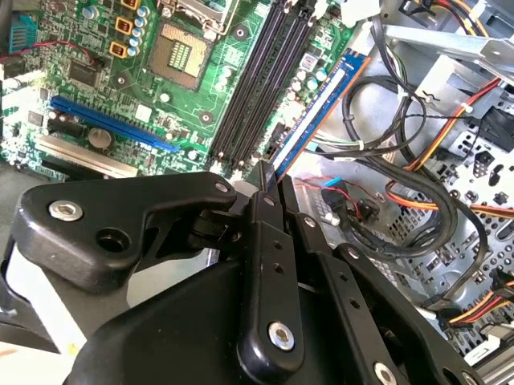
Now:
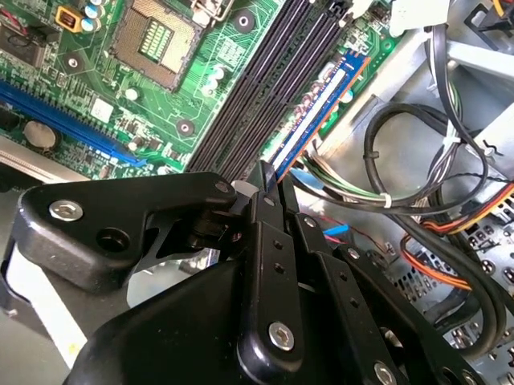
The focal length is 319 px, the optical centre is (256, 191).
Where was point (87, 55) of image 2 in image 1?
[131, 73]
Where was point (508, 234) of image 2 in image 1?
[467, 166]
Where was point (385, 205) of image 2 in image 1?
[360, 148]
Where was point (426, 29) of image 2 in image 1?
[368, 19]
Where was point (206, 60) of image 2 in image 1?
[216, 64]
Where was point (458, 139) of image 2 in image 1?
[406, 94]
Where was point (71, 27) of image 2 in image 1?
[120, 55]
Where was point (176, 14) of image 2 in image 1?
[192, 34]
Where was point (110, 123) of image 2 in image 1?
[150, 122]
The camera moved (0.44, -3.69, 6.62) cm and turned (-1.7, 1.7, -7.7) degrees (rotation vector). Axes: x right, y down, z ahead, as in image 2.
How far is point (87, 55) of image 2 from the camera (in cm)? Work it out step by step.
Same point in image 1: (131, 73)
Lens distortion: small
Corrected for the turn = (131, 73) rotated by (1.7, -1.7, 7.7) degrees = (136, 44)
Parallax in x = 136 - 87 = 49 px
Pixels from centre = 136 - 256 = -120 px
Depth = (focal length * move right - pixels from centre * move ahead) / parallax = (319 * 0.44 - (-120) * 6.62) / 49 = (140.36 - (-794.4)) / 49 = 934.76 / 49 = 19.1 cm
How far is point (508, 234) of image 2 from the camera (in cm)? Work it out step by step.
Same point in image 1: (467, 166)
Lens distortion: small
Corrected for the turn = (467, 166) rotated by (1.7, -1.7, 7.7) degrees = (456, 184)
Parallax in x = 456 - 508 = -52 px
Pixels from centre = 456 - 256 = 200 px
Depth = (focal length * move right - pixels from centre * move ahead) / parallax = (319 * 0.44 - 200 * 6.62) / (-52) = (140.36 - 1324) / (-52) = -1183.64 / (-52) = 22.8 cm
